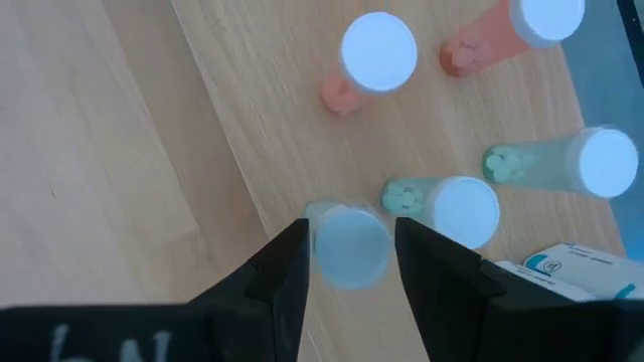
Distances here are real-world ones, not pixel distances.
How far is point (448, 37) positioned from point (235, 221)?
164 mm

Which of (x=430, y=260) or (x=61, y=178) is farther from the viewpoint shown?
(x=61, y=178)

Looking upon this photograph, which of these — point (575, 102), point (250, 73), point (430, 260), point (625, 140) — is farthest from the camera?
point (575, 102)

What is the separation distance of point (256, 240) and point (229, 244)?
0.017m

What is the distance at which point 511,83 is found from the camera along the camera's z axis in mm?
185

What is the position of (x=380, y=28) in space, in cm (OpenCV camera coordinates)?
(2.0, -5.1, 11.1)

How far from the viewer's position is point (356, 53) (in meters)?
0.110

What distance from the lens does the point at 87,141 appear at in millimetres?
195

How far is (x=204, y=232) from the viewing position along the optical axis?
0.207m

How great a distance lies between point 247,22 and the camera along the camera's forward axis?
16.4 centimetres

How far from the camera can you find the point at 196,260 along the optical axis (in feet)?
0.680

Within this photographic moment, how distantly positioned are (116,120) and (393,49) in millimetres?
171

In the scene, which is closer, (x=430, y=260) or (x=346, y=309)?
(x=430, y=260)

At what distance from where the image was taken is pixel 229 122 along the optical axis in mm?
165

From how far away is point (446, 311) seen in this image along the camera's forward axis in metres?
0.074

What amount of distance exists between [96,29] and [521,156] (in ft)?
0.811

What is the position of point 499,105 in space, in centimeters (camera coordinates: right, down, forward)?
(10.1, -4.2, 18.4)

